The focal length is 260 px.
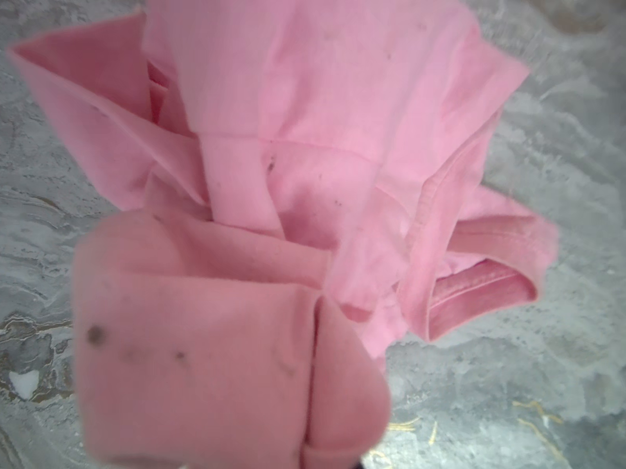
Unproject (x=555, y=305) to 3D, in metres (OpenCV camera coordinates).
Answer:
(0.141, 0.039, 0.159)

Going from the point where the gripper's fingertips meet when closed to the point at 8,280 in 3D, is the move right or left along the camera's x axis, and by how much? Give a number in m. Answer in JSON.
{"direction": "left", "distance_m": 0.200}

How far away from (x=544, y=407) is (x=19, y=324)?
0.332 m

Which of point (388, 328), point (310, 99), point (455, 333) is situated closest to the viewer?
point (310, 99)

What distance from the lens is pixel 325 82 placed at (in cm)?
9.0

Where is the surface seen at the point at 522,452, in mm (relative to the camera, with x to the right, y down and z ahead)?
(121, 118, 155)

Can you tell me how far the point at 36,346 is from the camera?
16.3 cm

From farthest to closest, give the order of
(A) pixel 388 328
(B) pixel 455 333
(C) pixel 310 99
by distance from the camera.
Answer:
(B) pixel 455 333 → (A) pixel 388 328 → (C) pixel 310 99

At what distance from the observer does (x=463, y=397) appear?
157 millimetres

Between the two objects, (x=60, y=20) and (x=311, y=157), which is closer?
(x=311, y=157)

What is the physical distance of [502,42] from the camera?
16.9cm

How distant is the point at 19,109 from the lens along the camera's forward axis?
17.3cm

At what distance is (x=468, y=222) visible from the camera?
0.149 metres

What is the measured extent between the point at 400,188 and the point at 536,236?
79 millimetres

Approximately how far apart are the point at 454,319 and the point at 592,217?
0.105 m

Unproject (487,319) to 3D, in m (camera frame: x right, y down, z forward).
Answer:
(0.103, 0.047, 0.159)

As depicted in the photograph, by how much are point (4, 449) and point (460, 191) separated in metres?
0.321

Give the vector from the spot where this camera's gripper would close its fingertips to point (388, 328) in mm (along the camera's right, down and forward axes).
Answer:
(44, -7, 44)

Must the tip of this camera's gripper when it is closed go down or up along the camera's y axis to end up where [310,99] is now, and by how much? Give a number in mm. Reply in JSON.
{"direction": "up", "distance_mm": 96}

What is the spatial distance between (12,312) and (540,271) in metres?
0.319

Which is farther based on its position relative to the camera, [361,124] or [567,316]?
[567,316]

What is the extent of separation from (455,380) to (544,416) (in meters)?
0.053

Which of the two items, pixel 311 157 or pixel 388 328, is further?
pixel 388 328

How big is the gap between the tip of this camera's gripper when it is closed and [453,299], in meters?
0.099

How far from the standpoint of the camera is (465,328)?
0.522ft

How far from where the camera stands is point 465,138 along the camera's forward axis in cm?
14.1

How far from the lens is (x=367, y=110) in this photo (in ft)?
0.319
